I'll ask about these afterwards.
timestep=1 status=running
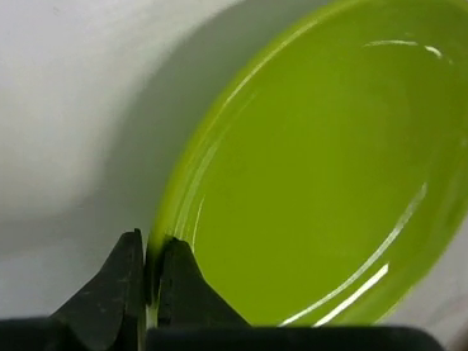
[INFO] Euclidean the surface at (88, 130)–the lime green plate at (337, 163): 9.3 cm.
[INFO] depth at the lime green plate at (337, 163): 18.7 cm.
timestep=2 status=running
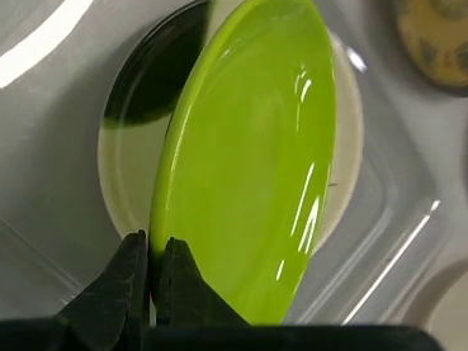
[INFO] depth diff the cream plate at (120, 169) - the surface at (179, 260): 10.0 cm.
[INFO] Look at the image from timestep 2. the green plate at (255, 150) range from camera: 19.3 cm.
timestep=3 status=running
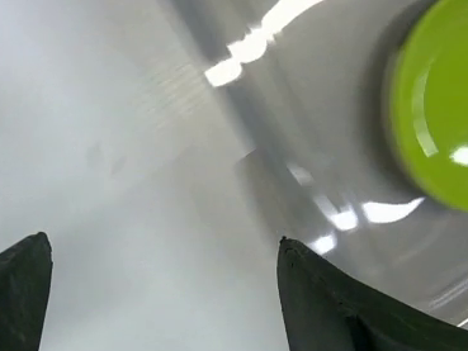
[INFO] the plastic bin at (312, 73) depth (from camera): 32.8 cm.
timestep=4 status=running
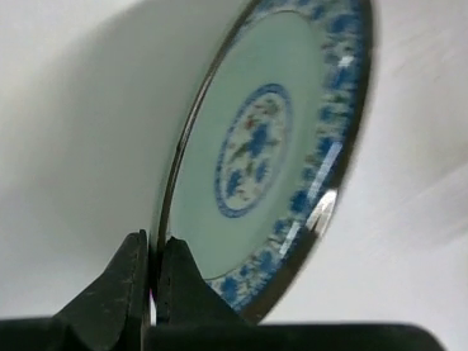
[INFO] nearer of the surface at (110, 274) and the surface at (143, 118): The surface at (110, 274).
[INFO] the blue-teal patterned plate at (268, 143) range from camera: 19.2 cm.
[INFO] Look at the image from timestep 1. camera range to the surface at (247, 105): 15.4 cm.
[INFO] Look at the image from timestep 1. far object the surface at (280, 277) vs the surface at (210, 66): The surface at (280, 277).
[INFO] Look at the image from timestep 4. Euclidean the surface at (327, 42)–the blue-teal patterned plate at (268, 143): 4.4 cm.
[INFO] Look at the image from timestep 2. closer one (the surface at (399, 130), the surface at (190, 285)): The surface at (190, 285).
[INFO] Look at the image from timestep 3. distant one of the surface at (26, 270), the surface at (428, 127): The surface at (428, 127).
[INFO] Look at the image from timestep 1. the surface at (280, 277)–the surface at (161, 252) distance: 8.4 cm.
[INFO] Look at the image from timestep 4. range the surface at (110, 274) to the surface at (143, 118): 11.2 cm.
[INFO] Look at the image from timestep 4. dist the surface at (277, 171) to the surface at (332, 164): 3.0 cm.
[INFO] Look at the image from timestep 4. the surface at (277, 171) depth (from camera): 19.8 cm.
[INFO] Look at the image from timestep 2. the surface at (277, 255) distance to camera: 21.2 cm.
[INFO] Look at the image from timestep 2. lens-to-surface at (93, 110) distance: 22.8 cm.
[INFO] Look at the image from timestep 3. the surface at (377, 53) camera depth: 33.7 cm.
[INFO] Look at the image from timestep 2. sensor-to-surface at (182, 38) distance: 22.1 cm.
